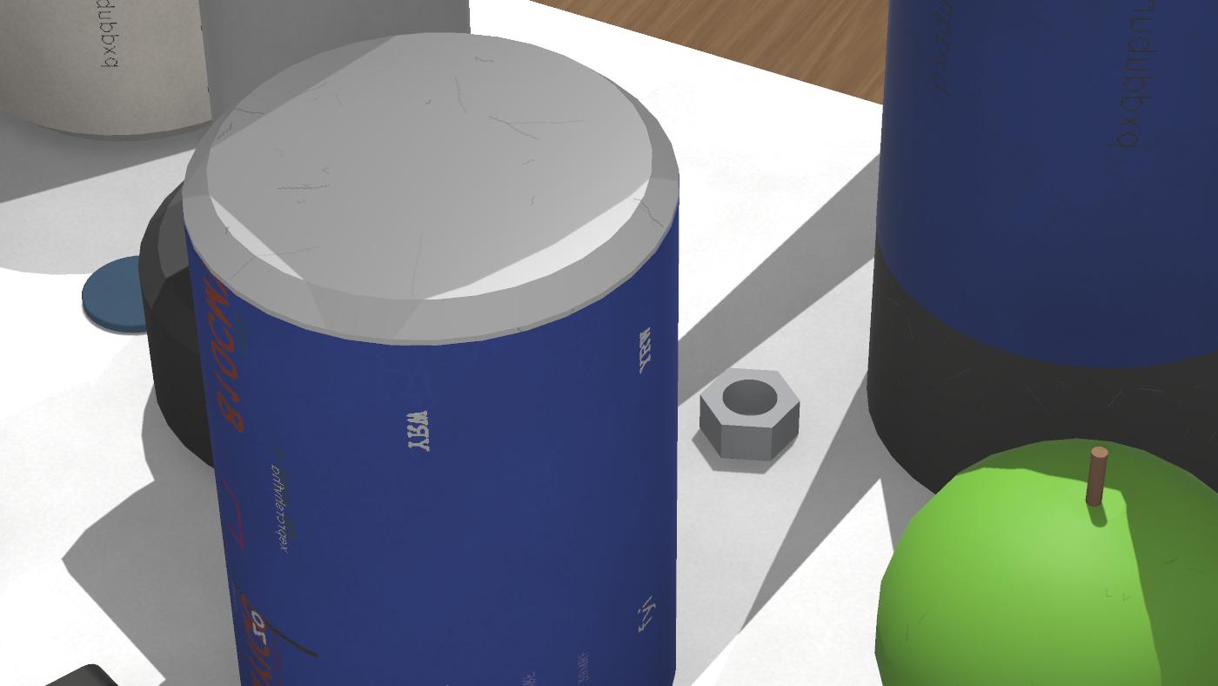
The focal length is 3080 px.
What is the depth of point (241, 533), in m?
0.477
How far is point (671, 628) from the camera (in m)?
0.507
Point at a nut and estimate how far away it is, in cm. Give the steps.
Position in the image: (749, 399)
Edge pixels: (700, 411), (799, 417)
Apparent size = √((799 − 700)² + (417 − 411)²) = 99 px
True size ≈ 1.8 cm
Distance from the camera = focal length × true size / apparent size = 3080 × 1.8 / 99 = 56.0 cm
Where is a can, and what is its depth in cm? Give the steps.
Position in the image: (442, 368)
Edge pixels: (201, 359), (677, 359)
Apparent size = 677 − 201 = 476 px
True size ≈ 7.2 cm
Distance from the camera = focal length × true size / apparent size = 3080 × 7.2 / 476 = 46.6 cm
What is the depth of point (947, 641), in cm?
47.0
